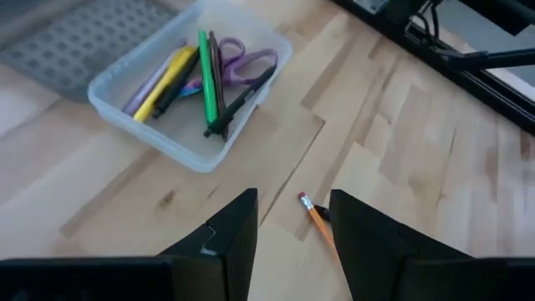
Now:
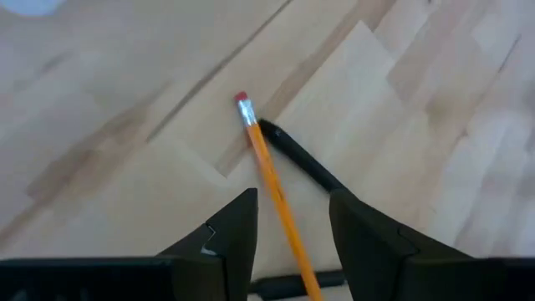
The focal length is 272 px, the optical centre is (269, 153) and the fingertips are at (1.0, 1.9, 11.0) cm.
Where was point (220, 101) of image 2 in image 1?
[290, 200]
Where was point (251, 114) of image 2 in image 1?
[309, 203]
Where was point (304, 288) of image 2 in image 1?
out of view
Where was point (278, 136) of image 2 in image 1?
[326, 213]
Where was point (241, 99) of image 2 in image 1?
[302, 196]
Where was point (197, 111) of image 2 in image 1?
[280, 206]
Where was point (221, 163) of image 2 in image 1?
[298, 233]
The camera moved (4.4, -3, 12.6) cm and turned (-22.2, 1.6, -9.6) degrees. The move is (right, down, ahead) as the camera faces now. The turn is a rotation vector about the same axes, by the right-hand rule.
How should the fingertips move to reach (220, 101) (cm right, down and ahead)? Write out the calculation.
Same point in image 1: (290, 200)
Lens distortion: small
Corrected for the turn = (290, 200) rotated by (22.2, -1.6, 9.6) degrees = (283, 96)
Parallax in x = 283 − 220 = 63 px
Pixels from centre = 283 − 269 = 14 px
Depth = (focal length × move right − pixels from centre × move ahead) ÷ parallax = (272 × 4.4 − 14 × 12.6) ÷ 63 = (1196.8 − 176.4) ÷ 63 = 1020.4 ÷ 63 = 16.2 cm
Right of the camera = (x − centre x) × depth ÷ focal length = (220 − 269) × 16.2 ÷ 272 = -2.9 cm
Down from the camera = (y − centre y) × depth ÷ focal length = (101 − 153) × 16.2 ÷ 272 = -3.1 cm
From the fingertips = (right, down, depth) − fingertips = (-2.9, -3.1, 16.2) − (1.0, 1.9, 11.0) = (-3.9, -5.0, 5.2) cm
Between the fingers? no
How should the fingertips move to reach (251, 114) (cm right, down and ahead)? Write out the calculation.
Same point in image 1: (309, 203)
Lens distortion: small
Corrected for the turn = (309, 203) rotated by (22.2, -1.6, 9.6) degrees = (301, 102)
Parallax in x = 301 − 251 = 50 px
Pixels from centre = 301 − 269 = 32 px
Depth = (focal length × move right − pixels from centre × move ahead) ÷ parallax = (272 × 4.4 − 32 × 12.6) ÷ 50 = (1196.8 − 403.2) ÷ 50 = 793.6 ÷ 50 = 15.9 cm
Right of the camera = (x − centre x) × depth ÷ focal length = (251 − 269) × 15.9 ÷ 272 = -1.1 cm
Down from the camera = (y − centre y) × depth ÷ focal length = (114 − 153) × 15.9 ÷ 272 = -2.3 cm
From the fingertips = (right, down, depth) − fingertips = (-1.1, -2.3, 15.9) − (1.0, 1.9, 11.0) = (-2.1, -4.2, 4.9) cm
Between the fingers? no
